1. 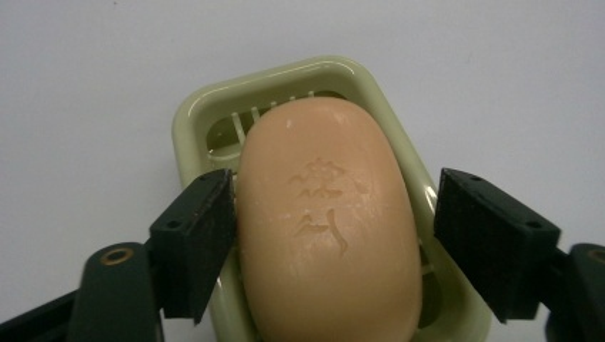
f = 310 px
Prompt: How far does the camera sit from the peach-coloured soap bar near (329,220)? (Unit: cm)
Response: about 7.8 centimetres

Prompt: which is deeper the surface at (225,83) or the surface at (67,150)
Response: the surface at (67,150)

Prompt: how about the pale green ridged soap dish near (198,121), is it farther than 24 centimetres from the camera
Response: nope

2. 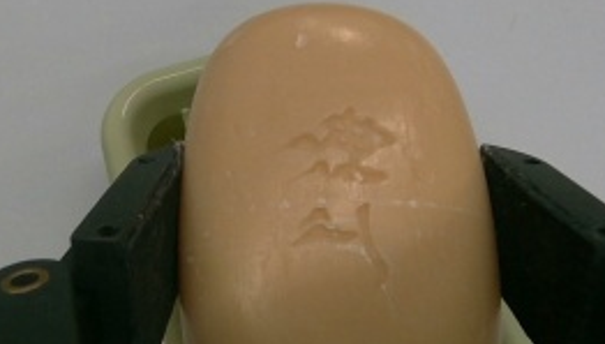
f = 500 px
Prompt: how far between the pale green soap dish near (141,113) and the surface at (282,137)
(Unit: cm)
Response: about 7.4 centimetres

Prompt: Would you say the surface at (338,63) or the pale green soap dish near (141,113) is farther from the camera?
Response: the pale green soap dish near (141,113)

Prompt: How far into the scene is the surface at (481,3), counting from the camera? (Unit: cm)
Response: about 20.3 centimetres

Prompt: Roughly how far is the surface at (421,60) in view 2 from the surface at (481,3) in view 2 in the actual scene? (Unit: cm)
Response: about 13.2 centimetres

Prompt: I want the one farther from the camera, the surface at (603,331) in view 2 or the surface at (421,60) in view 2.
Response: the surface at (421,60) in view 2

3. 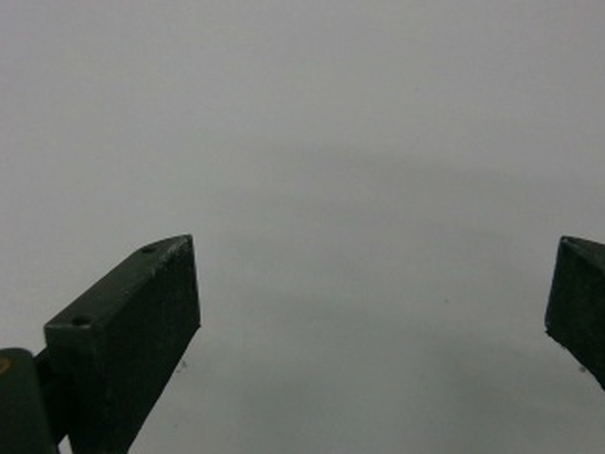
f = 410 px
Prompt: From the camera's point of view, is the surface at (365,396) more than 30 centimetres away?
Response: nope

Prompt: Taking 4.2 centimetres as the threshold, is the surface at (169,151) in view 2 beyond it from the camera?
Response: yep

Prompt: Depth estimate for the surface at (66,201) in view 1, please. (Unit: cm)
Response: about 13.8 centimetres

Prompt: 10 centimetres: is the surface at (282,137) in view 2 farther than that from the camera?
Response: nope

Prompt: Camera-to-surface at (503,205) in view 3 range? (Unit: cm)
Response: about 14.8 centimetres

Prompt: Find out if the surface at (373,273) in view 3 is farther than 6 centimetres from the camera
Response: yep

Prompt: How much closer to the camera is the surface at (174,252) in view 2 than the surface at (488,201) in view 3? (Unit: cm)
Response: 6.6 centimetres

